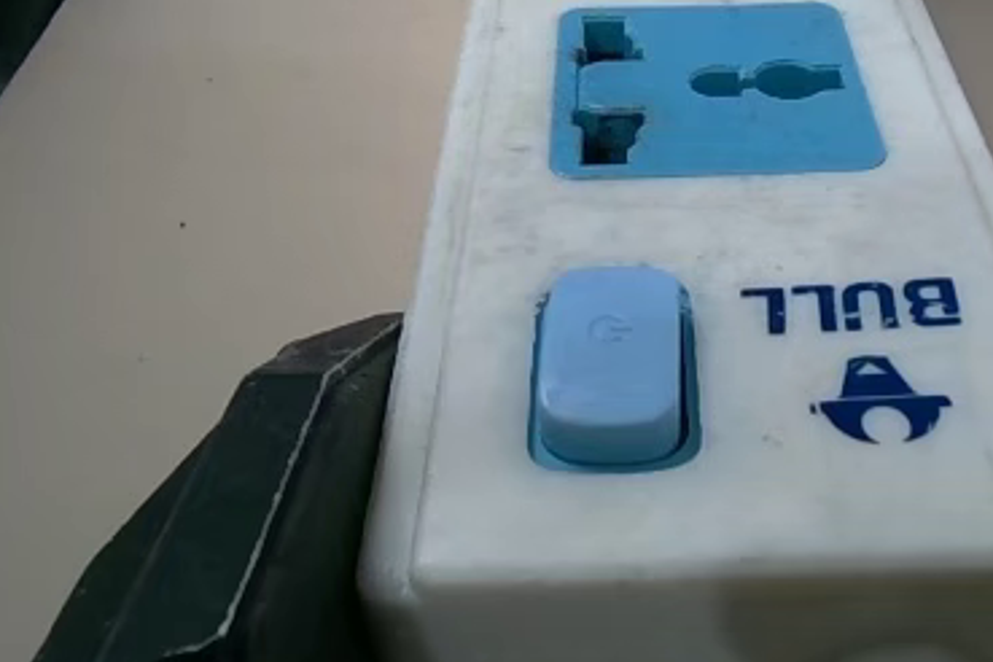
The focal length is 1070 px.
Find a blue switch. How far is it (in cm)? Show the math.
Pixel: (609, 356)
Endpoints: (536, 367), (684, 367)
Span in pixels = 684 - 536 = 148 px
Actual span: about 1.0 cm
Depth = focal length * actual span / span in pixels = 1070 * 1.0 / 148 = 7.2 cm
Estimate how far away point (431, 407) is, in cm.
7.6
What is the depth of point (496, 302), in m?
0.084
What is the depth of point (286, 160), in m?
0.151
